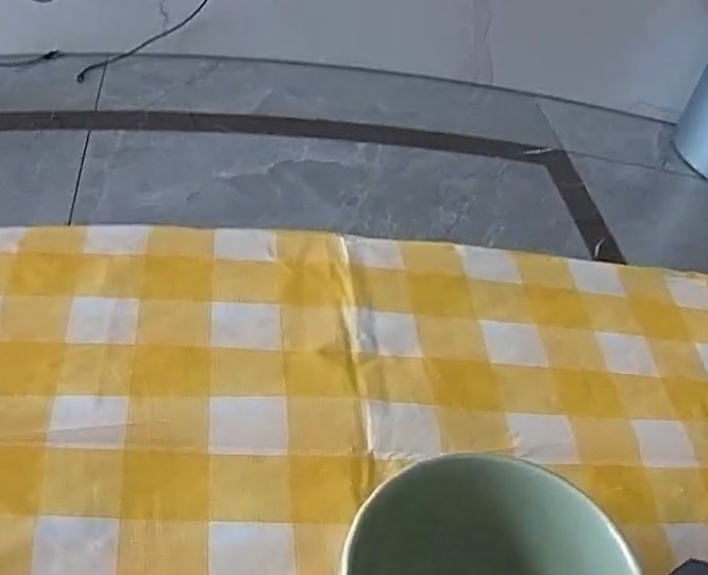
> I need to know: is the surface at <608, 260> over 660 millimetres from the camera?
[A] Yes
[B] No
[A] Yes
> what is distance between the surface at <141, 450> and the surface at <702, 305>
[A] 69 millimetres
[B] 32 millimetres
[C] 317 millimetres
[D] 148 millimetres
[C] 317 millimetres
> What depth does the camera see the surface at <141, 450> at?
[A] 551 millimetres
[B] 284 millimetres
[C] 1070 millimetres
[B] 284 millimetres
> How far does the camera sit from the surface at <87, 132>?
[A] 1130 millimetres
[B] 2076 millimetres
[A] 1130 millimetres
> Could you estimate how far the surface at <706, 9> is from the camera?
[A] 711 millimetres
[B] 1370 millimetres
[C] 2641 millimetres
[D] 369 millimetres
[B] 1370 millimetres
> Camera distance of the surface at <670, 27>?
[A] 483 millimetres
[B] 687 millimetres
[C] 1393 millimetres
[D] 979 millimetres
[C] 1393 millimetres
